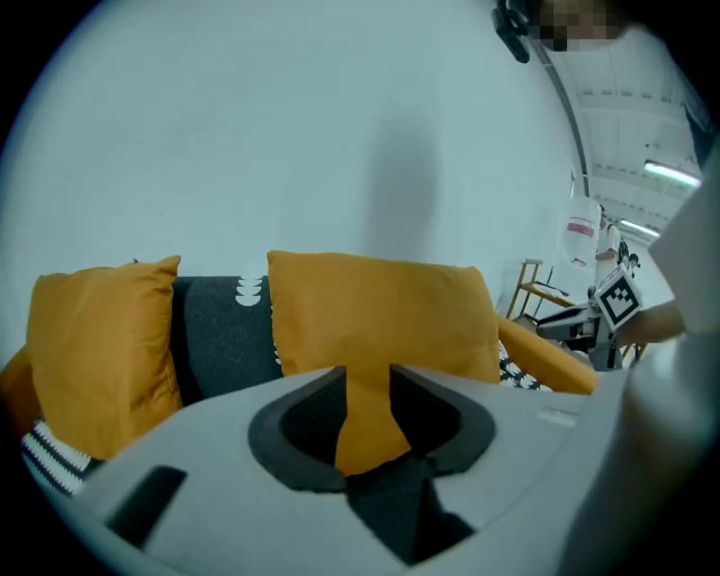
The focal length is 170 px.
Query: From the camera's point of view, which is nearer: the spot at pixel column 384, row 135 or the spot at pixel column 457, row 221?
Result: The spot at pixel column 384, row 135.
Query: How far does the camera sit from the spot at pixel column 444, row 255 in cm?
Result: Roughly 50.1 cm.
Query: Give me the depth of the spot at pixel column 252, row 365. Use cm.
Result: Roughly 27.3 cm.
Query: is the spot at pixel column 485, row 185 behind the spot at pixel column 343, row 173 depth-wise
Result: Yes.
Query: Give me the range from the camera to the spot at pixel column 316, row 150. Use cm.
Result: Roughly 27.6 cm.
Query: Roughly how far is the spot at pixel column 252, row 365 from the spot at pixel column 316, row 150 in the actual scene in cm?
Result: Roughly 43.5 cm.
Query: What's the straight distance from the spot at pixel column 384, row 135 over to the spot at pixel column 457, row 221 in cm?
Result: Roughly 32.6 cm.
